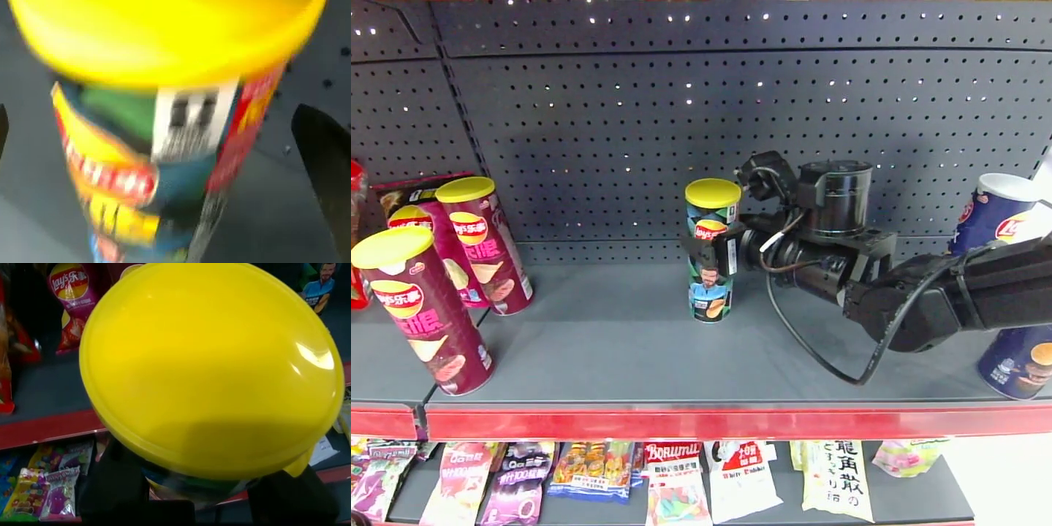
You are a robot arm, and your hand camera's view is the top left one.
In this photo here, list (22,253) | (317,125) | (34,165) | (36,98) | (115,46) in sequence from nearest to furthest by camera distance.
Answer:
1. (115,46)
2. (317,125)
3. (22,253)
4. (34,165)
5. (36,98)

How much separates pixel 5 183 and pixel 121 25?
0.783 feet

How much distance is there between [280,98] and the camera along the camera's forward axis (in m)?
0.269

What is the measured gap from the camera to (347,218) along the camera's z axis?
0.100 metres

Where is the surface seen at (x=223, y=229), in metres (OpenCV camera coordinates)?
(0.032, 0.067, 0.261)

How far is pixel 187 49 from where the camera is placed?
0.063 metres

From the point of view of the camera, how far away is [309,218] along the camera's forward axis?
0.898 ft

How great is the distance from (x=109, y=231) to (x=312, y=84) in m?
0.176

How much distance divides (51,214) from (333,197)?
0.199 m

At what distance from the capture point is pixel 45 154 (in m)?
0.283

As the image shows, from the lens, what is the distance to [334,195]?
106 millimetres

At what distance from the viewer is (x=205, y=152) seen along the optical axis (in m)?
0.088

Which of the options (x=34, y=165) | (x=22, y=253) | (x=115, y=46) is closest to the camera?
(x=115, y=46)

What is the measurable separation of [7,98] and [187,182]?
0.271 m

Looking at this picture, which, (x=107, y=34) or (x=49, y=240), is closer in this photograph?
(x=107, y=34)

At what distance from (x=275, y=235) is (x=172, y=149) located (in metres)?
0.202

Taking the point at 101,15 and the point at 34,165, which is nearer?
the point at 101,15

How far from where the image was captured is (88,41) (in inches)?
2.44

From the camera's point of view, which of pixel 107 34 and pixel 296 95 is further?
pixel 296 95

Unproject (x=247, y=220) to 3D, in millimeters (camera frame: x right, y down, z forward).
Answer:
(49, 62, 267)

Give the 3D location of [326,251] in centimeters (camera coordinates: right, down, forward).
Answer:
(9.8, 7.9, 26.1)

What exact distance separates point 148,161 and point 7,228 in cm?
19.8

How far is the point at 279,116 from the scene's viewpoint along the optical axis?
279 millimetres
